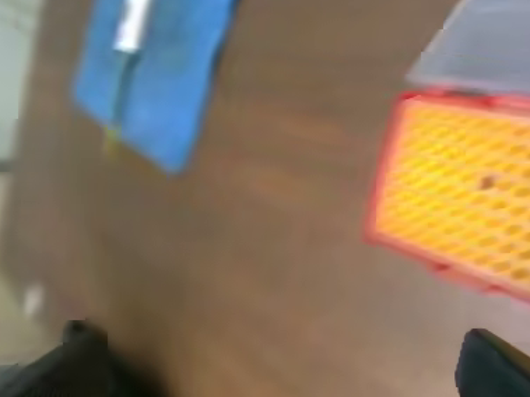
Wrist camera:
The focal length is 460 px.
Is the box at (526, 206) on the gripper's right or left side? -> right
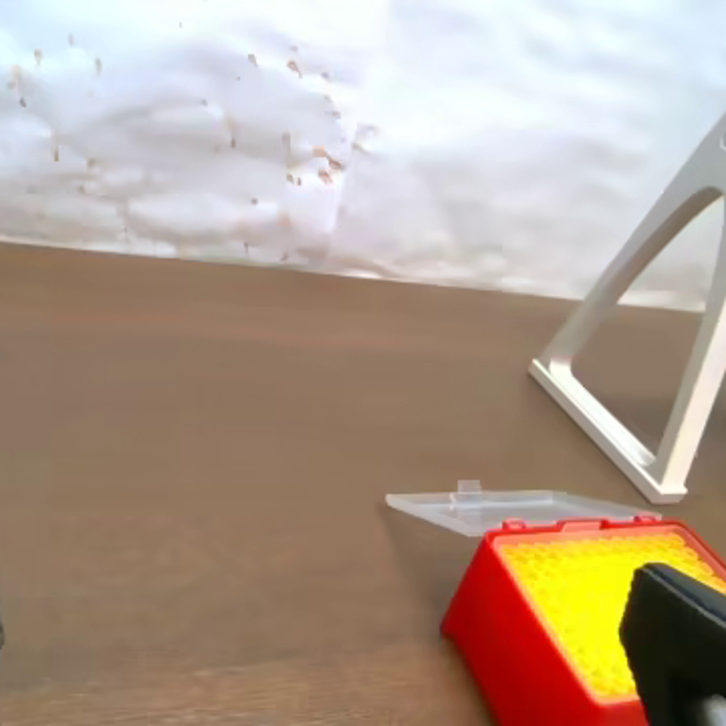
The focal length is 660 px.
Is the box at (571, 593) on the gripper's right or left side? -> right
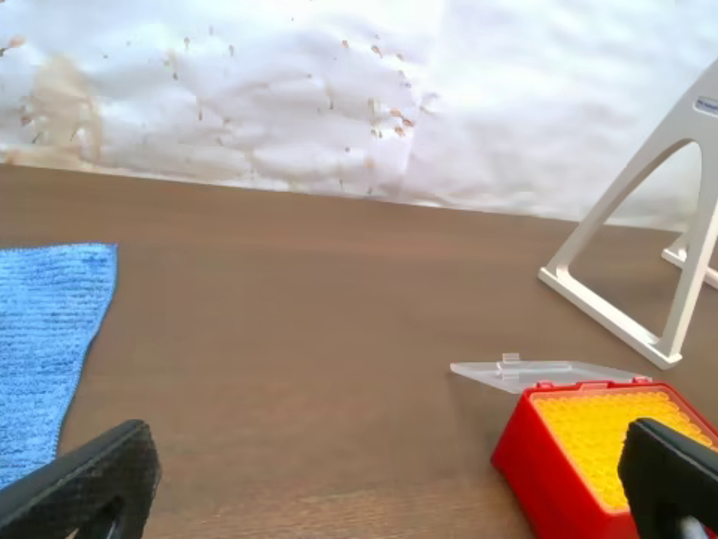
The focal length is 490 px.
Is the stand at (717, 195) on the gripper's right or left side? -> right
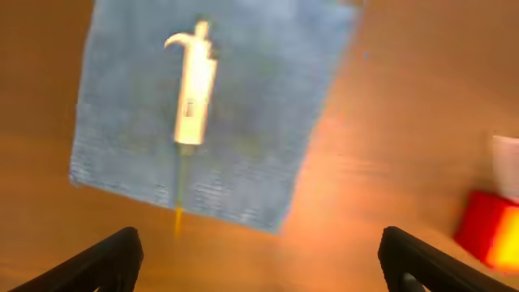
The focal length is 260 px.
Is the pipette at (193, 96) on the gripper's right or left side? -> left
